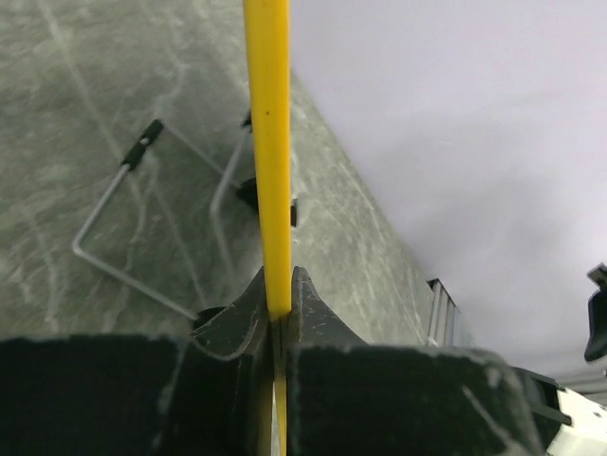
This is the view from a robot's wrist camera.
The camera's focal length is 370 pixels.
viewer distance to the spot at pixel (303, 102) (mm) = 586
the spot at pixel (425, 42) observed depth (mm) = 550
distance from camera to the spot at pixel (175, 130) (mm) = 351
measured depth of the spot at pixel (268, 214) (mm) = 77
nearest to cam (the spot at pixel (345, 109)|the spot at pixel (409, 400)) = spot at pixel (409, 400)
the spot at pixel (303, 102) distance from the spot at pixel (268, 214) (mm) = 547
